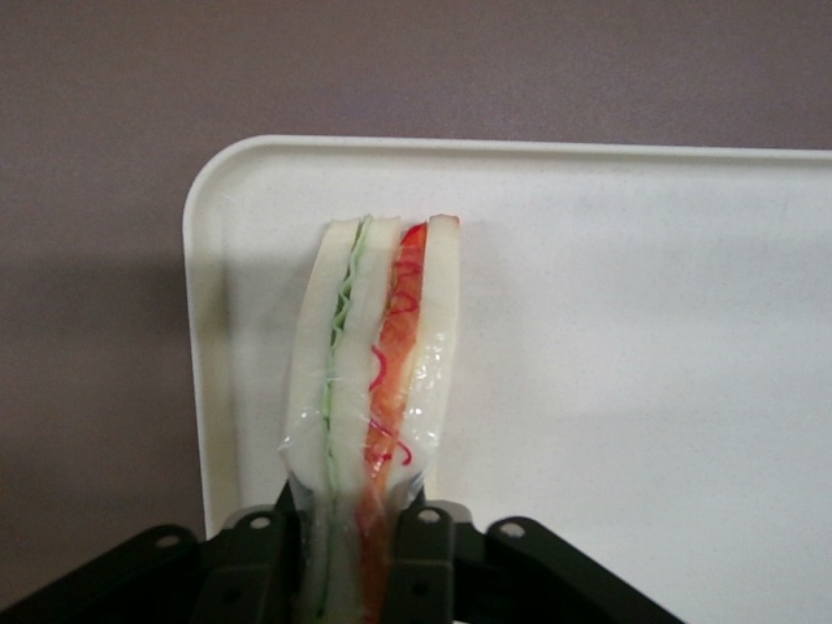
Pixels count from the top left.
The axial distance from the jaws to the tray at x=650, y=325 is 5 cm.
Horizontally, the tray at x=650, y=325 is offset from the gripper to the right.
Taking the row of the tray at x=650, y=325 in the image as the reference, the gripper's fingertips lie below it.
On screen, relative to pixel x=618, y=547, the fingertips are higher.
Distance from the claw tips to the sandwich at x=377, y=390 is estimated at 5 cm.
